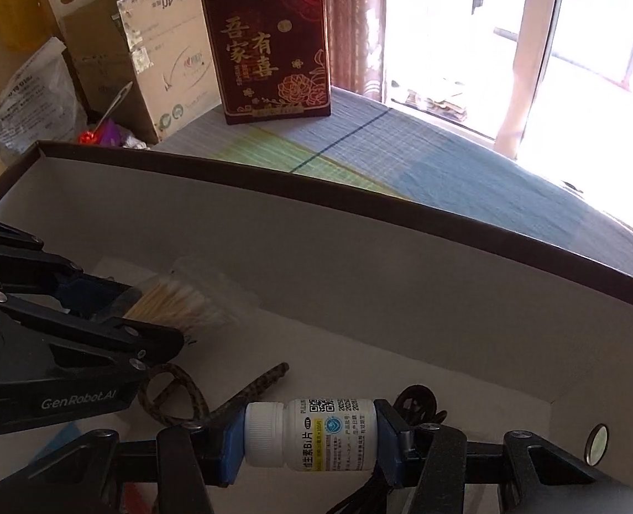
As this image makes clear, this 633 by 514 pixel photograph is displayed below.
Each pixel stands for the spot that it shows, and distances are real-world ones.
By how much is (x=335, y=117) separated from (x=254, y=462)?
0.36 meters

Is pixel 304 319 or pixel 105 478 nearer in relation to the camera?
pixel 105 478

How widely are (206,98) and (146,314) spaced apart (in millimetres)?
1051

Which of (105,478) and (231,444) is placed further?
(231,444)

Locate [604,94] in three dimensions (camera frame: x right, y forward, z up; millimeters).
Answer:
(932, 1037, 566)

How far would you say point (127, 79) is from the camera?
33.84 inches

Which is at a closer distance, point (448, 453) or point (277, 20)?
point (448, 453)

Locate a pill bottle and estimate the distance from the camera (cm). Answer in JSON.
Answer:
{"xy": [312, 434], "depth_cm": 11.9}

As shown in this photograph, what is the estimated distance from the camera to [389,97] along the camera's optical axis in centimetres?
160.2

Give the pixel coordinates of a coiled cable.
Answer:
(417,404)

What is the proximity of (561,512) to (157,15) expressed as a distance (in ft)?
3.52

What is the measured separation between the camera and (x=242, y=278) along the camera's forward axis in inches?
9.30

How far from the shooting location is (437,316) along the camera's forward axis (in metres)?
0.19

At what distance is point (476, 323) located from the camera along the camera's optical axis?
0.18 m

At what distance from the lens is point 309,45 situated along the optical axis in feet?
1.11

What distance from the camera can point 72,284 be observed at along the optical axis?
0.17 m

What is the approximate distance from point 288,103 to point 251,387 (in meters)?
0.28

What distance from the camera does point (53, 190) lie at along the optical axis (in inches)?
9.32

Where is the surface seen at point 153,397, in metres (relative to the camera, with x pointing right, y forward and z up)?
(-0.094, 0.213, -0.078)
